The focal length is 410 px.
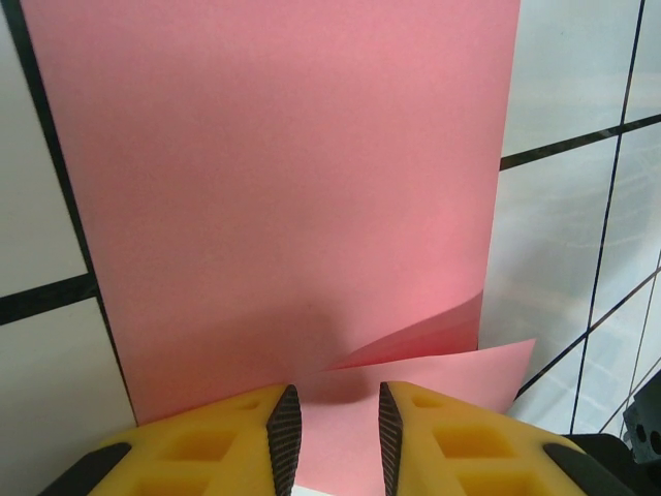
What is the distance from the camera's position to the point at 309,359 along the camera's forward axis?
0.092 metres

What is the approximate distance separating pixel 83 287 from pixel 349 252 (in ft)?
0.172

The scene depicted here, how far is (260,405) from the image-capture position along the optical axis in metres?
0.077

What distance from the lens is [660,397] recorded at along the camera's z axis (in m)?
0.124

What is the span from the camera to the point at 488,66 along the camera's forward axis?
107mm

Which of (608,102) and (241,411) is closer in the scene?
(241,411)

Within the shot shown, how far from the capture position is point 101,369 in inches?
2.59

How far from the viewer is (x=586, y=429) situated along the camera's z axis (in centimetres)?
24.8

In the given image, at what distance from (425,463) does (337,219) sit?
4.9cm

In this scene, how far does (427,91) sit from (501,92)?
0.032 metres

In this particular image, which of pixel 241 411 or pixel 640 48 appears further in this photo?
pixel 640 48

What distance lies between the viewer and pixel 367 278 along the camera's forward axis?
9.8cm

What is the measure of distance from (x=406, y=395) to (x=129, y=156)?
6.5 cm

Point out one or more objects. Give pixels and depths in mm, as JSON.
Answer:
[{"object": "paper", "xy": [279, 186], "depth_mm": 78}]

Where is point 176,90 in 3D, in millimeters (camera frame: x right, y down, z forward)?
(-23, -25, 63)

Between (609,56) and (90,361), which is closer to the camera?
(90,361)

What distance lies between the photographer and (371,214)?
94 millimetres

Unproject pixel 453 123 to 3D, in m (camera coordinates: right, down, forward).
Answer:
(0.032, -0.032, 0.104)
